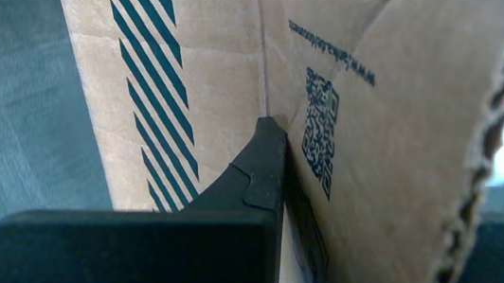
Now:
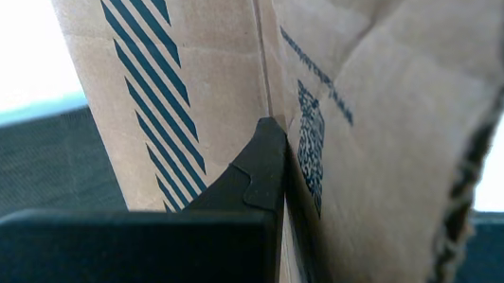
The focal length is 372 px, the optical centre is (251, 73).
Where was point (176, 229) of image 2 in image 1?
on the gripper
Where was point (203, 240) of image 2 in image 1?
on the gripper
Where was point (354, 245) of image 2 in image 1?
on the gripper
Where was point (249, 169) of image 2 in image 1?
on the gripper
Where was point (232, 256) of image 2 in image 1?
on the gripper
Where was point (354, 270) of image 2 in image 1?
on the gripper
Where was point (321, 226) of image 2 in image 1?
on the gripper
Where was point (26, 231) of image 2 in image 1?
on the gripper
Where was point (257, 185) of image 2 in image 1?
on the gripper
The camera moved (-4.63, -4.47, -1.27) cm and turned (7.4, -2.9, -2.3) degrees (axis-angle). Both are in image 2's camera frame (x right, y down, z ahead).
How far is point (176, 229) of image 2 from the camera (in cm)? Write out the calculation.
In image 1: it moves with the camera, so can't triangulate
Estimated depth ≈ 3.3 cm
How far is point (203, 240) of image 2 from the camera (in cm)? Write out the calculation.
In image 1: it moves with the camera, so can't triangulate
Estimated depth ≈ 3.3 cm
